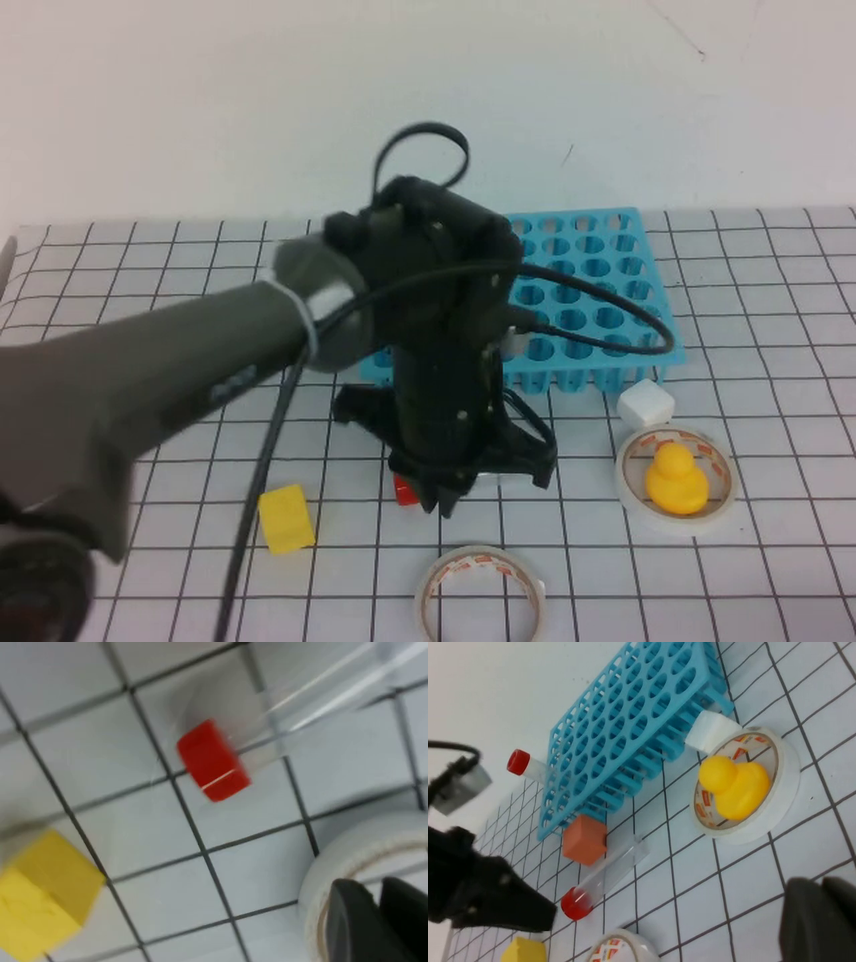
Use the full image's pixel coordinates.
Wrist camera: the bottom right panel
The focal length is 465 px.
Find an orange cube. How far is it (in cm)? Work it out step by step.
Location: (584, 839)
Edge pixels: (576, 861), (594, 819)
Span in the image = sqrt((594 - 576)**2 + (861 - 819)**2) = 46 px
Real span ~ 4.7 cm
Distance from the camera = focal length * real span / span in the image = 465 * 4.7 / 46 = 47.5 cm
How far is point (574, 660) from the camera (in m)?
0.665
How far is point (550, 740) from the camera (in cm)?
63.6
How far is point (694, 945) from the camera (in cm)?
32.8
